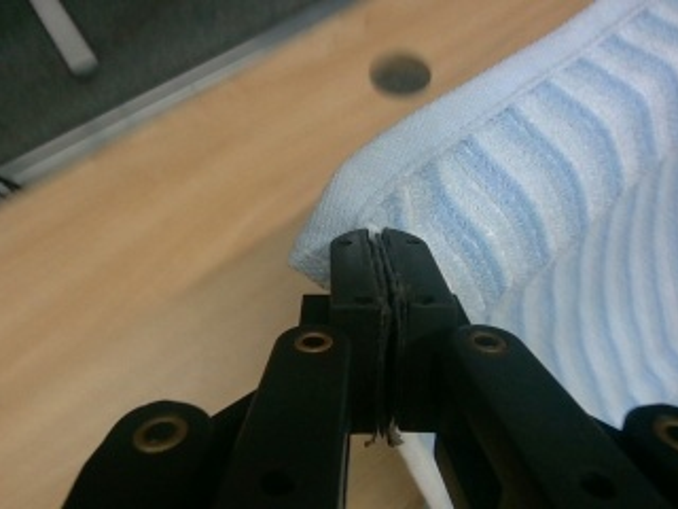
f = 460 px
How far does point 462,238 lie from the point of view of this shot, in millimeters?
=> 161
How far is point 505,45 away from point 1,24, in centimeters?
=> 160.2
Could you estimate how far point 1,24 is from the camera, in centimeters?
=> 135.8
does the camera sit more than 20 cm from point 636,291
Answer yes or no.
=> yes
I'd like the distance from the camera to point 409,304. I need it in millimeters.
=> 83
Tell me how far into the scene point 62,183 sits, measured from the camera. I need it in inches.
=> 13.1
